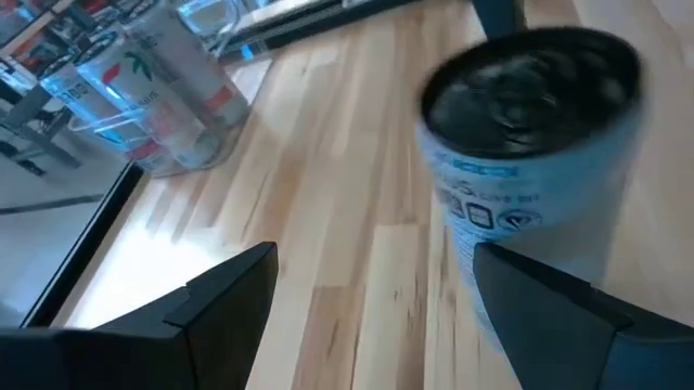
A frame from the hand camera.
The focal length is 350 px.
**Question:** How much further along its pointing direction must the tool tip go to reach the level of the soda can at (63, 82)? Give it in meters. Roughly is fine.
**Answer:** 0.28 meters

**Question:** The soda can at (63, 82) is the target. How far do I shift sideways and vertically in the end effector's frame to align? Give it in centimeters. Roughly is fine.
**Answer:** left by 31 centimeters, up by 5 centimeters

